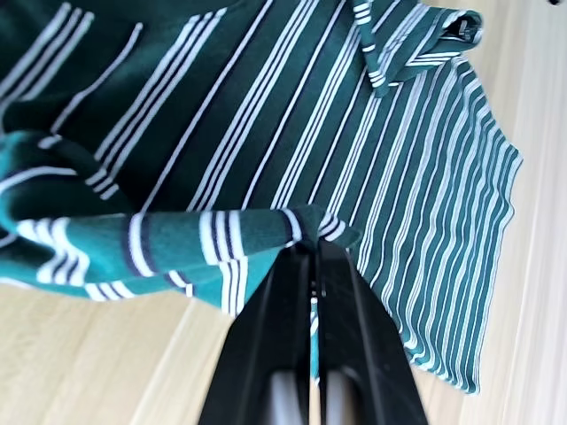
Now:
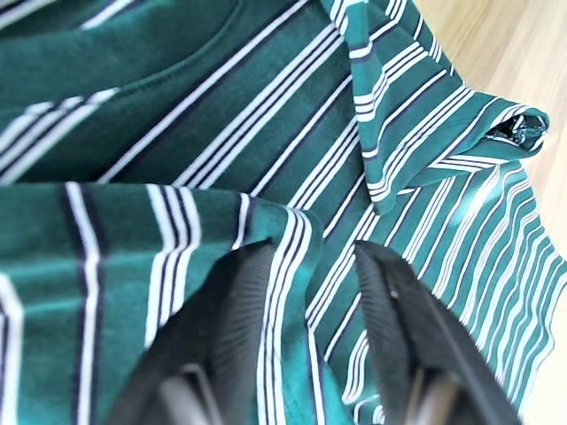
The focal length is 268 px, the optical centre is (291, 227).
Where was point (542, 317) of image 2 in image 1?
[502, 192]
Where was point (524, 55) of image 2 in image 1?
out of view
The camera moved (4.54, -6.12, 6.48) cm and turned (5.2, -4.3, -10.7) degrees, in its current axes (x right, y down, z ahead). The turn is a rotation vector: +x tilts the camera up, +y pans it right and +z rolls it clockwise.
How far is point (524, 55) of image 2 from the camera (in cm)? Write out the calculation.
Match in image 1: out of view, so can't triangulate
Depth ≈ 28.0 cm
